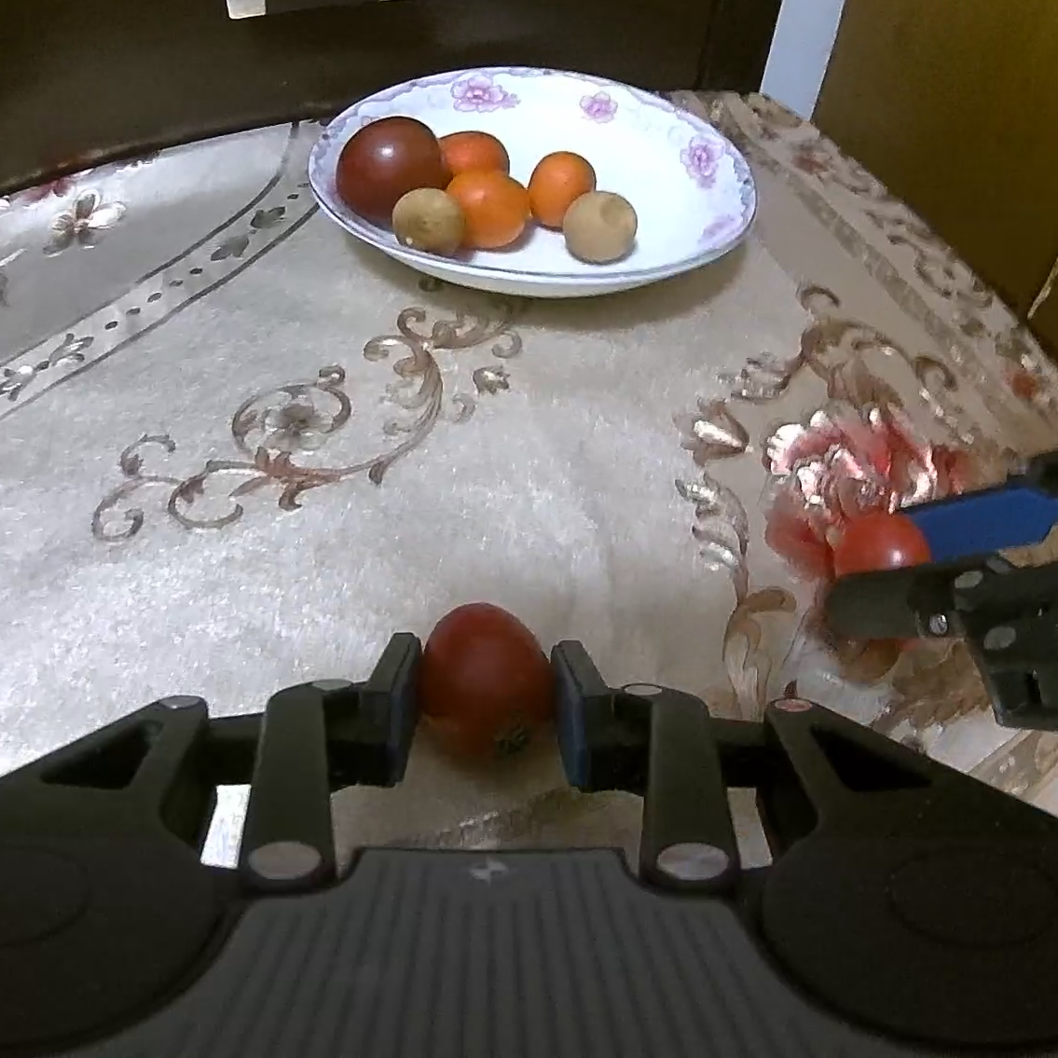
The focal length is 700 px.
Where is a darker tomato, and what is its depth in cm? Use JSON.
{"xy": [487, 677], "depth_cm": 13.5}
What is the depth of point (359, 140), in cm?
22.8
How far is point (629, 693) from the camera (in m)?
0.106
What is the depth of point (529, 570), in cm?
18.3
